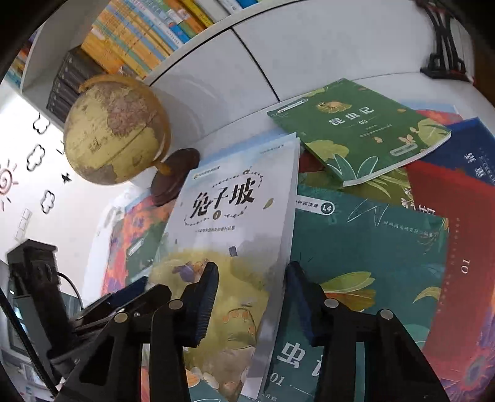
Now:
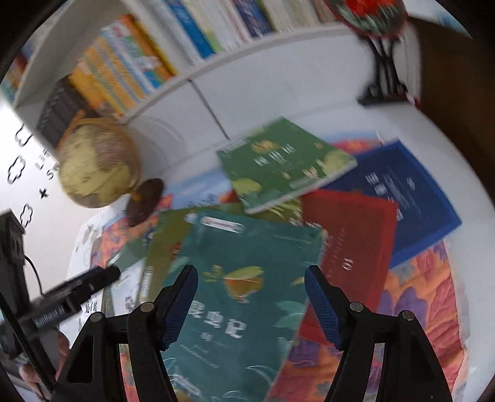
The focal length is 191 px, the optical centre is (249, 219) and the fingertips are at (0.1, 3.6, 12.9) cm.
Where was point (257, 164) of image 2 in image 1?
[331, 124]
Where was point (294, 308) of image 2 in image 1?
[418, 334]
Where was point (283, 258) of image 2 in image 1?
[404, 258]
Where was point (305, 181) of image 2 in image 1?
[406, 148]
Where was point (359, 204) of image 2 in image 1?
[466, 187]
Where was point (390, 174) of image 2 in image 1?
[484, 157]
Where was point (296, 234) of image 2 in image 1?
[412, 222]
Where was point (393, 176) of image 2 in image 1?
[487, 159]
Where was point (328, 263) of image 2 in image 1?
[448, 265]
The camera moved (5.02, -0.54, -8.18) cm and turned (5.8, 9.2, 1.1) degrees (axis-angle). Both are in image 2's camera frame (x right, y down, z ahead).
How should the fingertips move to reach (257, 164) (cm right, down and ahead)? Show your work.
Same point in image 1: (331, 124)
Lens distortion: too large to triangulate
Depth ≈ 30.1 cm
Right of the camera ≈ 1.2 cm
Down from the camera ≈ -8.9 cm
Offset = (right, down, depth) − fingertips = (1.2, -8.9, 30.1) − (0.1, 3.6, 12.9) = (1.1, -12.5, 17.2) cm
Between the fingers? no
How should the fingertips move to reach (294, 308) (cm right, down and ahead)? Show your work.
Same point in image 1: (418, 334)
Lens distortion: too large to triangulate
Depth ≈ 15.4 cm
Right of the camera ≈ 4.0 cm
Down from the camera ≈ 7.9 cm
Offset = (right, down, depth) − fingertips = (4.0, 7.9, 15.4) − (0.1, 3.6, 12.9) = (3.9, 4.3, 2.5) cm
Between the fingers? no
